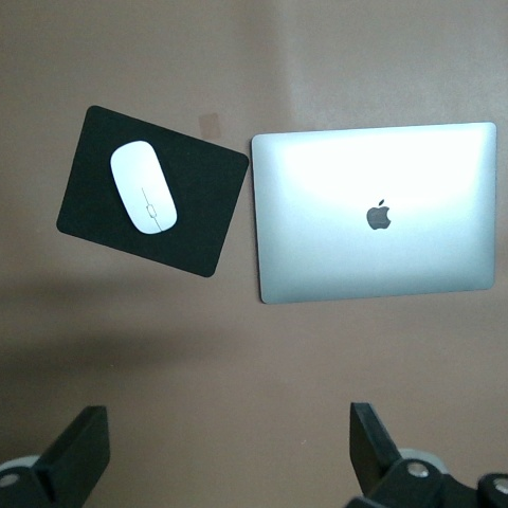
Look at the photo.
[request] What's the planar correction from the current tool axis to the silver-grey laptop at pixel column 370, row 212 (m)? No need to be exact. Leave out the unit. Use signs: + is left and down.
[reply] (-0.15, -0.09)
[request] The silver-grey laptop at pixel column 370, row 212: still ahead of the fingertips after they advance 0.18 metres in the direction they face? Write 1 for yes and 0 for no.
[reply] 1
